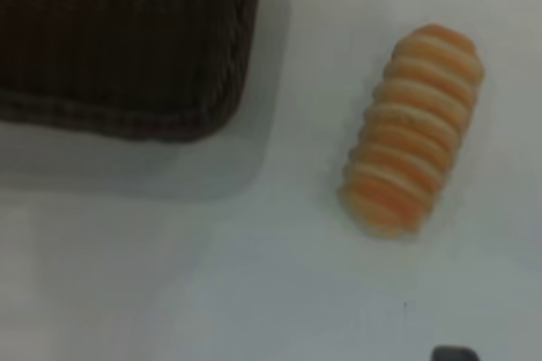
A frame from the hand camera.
Operator: open gripper how much for the bread @ [417, 120]?
a) 6.1 cm
b) 12.7 cm
Robot: a
Operator: Could you work out the distance between the bread @ [417, 120] and the basket @ [119, 37]?
a) 31.0 cm
b) 21.6 cm
Robot: b
Operator: From the camera, how far is the bread @ [417, 120]?
a) 42.9 cm
b) 86.8 cm
Robot: a
Operator: Find the depth of the basket @ [119, 37].
a) 115.7 cm
b) 31.7 cm
c) 75.1 cm
d) 48.8 cm
Robot: d
